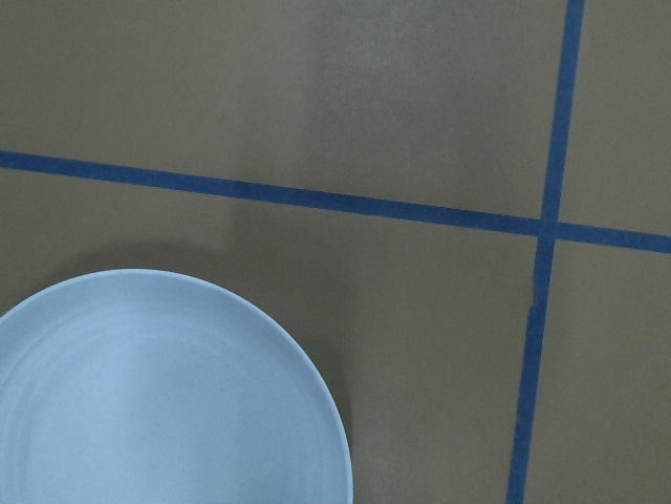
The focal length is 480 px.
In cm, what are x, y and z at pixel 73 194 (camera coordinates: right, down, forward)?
(-15.7, -3.3, 29.0)

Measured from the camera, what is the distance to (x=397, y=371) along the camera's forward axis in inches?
11.16

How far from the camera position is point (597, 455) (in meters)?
0.279

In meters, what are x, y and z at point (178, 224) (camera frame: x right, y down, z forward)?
(-0.094, -0.016, 0.289)

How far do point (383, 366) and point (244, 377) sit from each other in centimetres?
8.1

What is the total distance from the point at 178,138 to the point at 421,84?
0.486ft

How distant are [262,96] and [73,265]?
0.496ft

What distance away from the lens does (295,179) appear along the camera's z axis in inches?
11.31

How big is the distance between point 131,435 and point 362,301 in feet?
0.510

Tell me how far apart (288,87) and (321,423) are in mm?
194

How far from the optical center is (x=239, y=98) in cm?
28.9

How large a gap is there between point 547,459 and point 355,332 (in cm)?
13.2

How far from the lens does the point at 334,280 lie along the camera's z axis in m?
0.286

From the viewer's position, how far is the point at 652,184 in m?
0.282

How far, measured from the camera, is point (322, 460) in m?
0.269

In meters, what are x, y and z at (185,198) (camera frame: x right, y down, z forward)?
(-0.090, -0.031, 0.289)

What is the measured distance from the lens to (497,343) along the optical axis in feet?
0.926

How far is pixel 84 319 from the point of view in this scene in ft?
0.903
